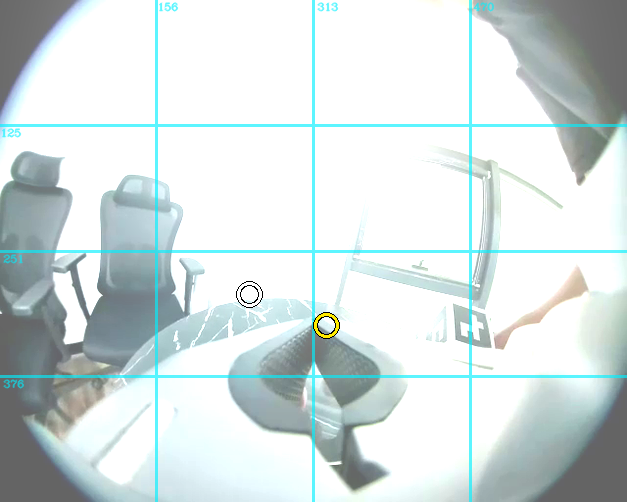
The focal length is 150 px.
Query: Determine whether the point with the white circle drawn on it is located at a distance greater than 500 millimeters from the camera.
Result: Yep
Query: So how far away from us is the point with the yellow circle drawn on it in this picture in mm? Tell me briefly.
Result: The depth is 95 millimeters.
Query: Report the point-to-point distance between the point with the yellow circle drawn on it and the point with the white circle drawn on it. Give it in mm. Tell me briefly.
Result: Just about 867 millimeters.
